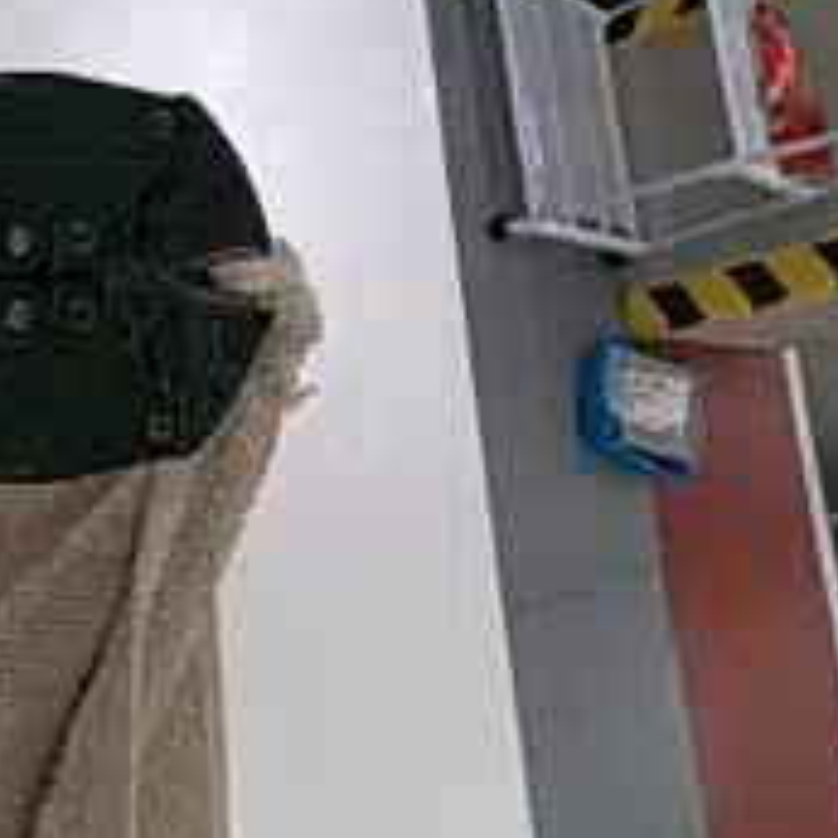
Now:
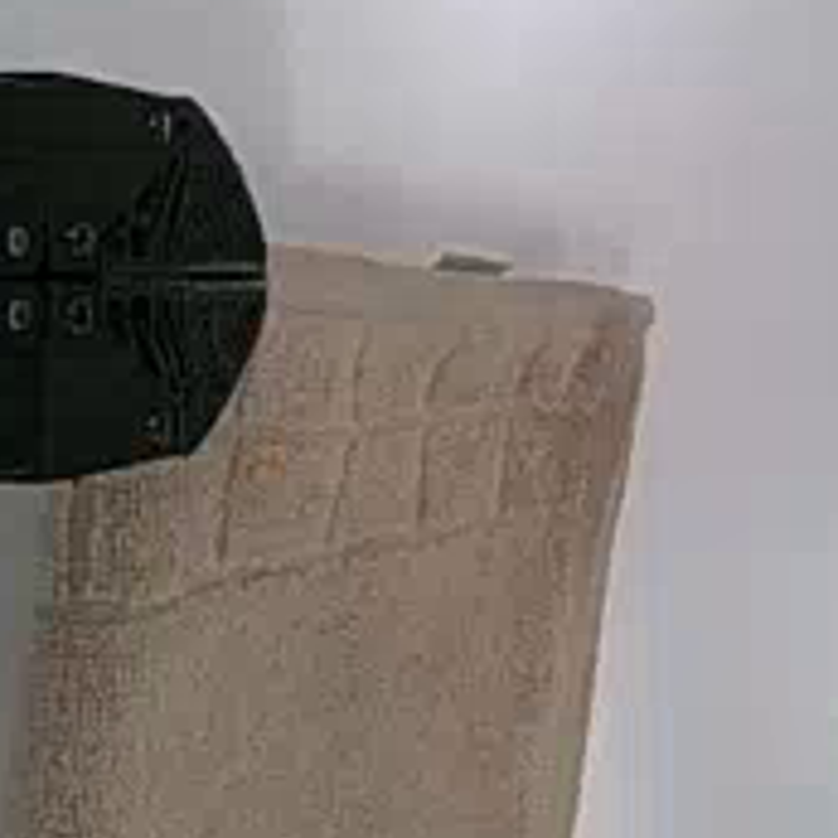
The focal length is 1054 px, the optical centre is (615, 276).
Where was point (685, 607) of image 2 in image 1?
[222, 658]
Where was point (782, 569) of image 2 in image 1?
[346, 608]
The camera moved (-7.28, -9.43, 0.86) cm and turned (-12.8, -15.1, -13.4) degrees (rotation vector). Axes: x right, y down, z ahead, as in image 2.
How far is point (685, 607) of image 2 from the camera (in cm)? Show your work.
Same point in image 1: (222, 658)
Lens distortion: small
With the camera's turn undone = (222, 658) rotated by (12.8, 15.1, 13.4) degrees = (483, 334)
Parallax in y = 334 - 607 = -273 px
Pixels from centre = 334 - 276 = 58 px
Depth = (focal length · move down - pixels from centre · move ahead) / parallax = (1054 · (-9.43) - 58 · 0.86) / (-273) = (-9939.22 - 49.88) / (-273) = -9989.1 / (-273) = 36.6 cm
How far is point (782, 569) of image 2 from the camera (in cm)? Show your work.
Same point in image 1: (346, 608)
Lens distortion: small
With the camera's turn undone = (346, 608) rotated by (12.8, 15.1, 13.4) degrees = (595, 322)
Parallax in y = 322 - 569 = -247 px
Pixels from centre = 322 - 276 = 46 px
Depth = (focal length · move down - pixels from centre · move ahead) / parallax = (1054 · (-9.43) - 46 · 0.86) / (-247) = (-9939.22 - 39.56) / (-247) = -9978.78 / (-247) = 40.4 cm
